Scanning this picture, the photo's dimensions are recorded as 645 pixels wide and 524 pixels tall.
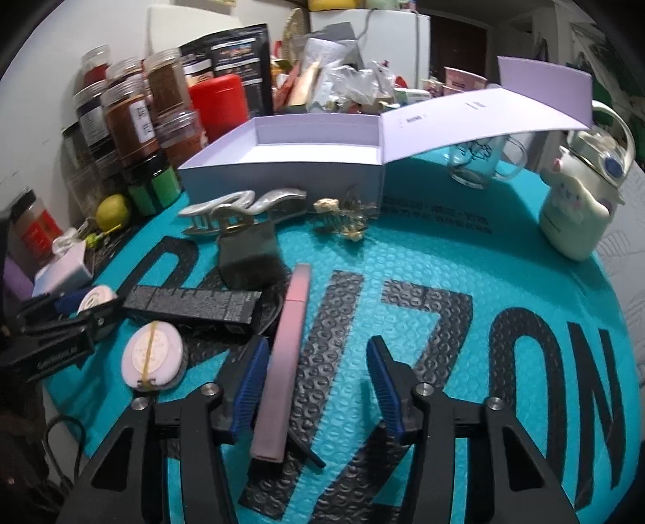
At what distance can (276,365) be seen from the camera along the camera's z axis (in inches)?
4.58

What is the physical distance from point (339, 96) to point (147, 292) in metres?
0.495

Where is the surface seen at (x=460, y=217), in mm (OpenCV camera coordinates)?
(155, -63, 233)

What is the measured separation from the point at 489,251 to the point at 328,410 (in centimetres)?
20.0

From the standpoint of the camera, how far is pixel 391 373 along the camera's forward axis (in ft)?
0.277

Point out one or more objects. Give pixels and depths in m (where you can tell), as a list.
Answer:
- white character bottle (577, 210)
- long pink box (288, 355): 0.121 m
- glass mug (480, 161)
- gold hair clip (347, 220): 0.199 m

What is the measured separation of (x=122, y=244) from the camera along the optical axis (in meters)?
0.250

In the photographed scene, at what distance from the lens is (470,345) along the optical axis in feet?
0.455

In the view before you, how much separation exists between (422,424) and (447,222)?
0.721 feet

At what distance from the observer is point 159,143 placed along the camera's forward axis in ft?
0.872

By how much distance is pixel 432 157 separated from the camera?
353 mm

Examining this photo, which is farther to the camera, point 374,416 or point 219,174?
point 219,174

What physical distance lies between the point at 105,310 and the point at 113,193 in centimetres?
24.0

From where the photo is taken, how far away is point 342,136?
37.3 cm

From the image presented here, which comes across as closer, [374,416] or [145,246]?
[374,416]

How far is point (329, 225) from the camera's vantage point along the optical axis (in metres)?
0.217

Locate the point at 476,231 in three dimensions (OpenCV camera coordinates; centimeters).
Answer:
(16.4, -4.5, 21.6)
